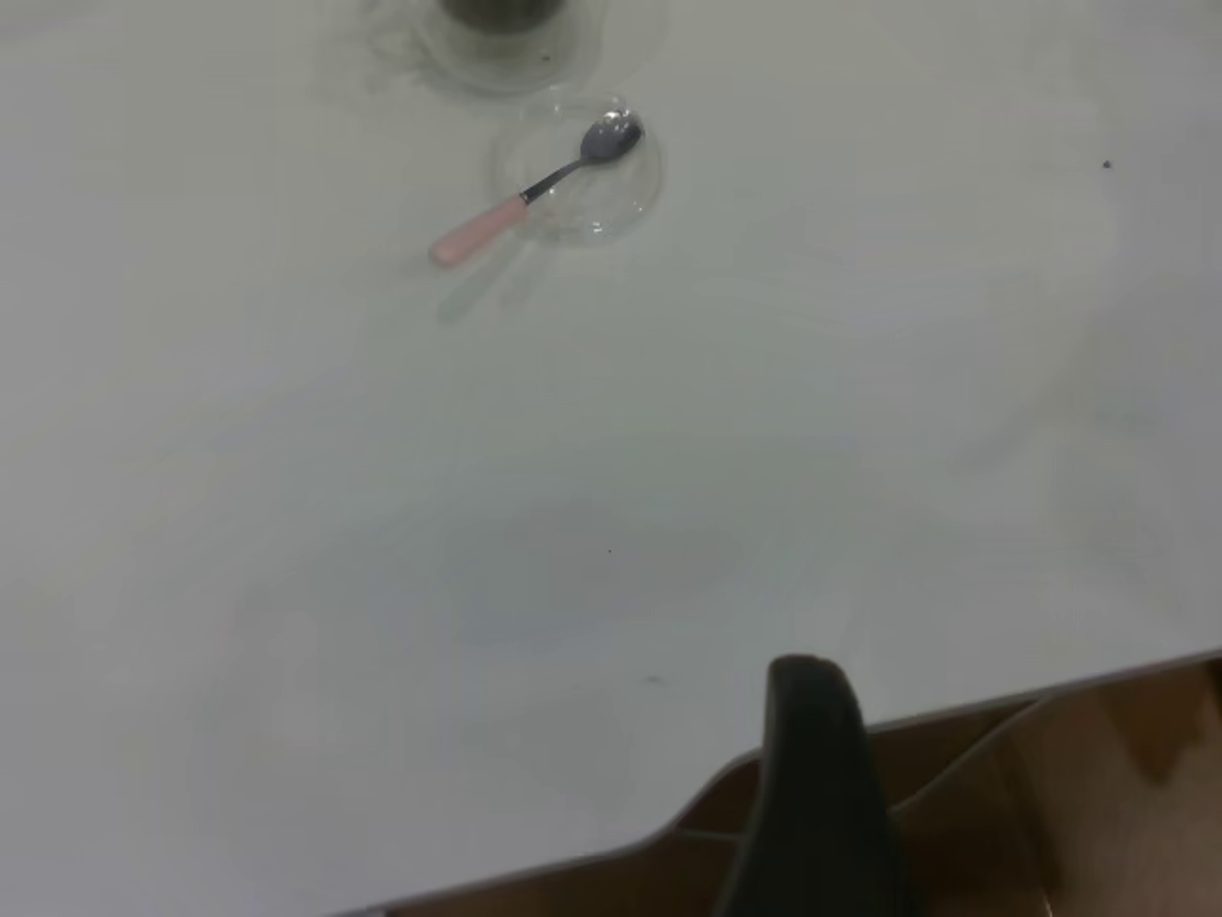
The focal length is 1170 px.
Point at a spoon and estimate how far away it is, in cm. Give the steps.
Position in the image: (613, 134)
Edges: (441, 265), (637, 118)
Span in the image = sqrt((637 - 441)**2 + (265 - 118)**2) = 245 px
Real span ~ 12.9 cm
Depth = focal length * real span / span in the image = 1170 * 12.9 / 245 = 61.6 cm
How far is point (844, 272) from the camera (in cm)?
56.1
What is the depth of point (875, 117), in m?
0.600
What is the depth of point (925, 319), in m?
0.550
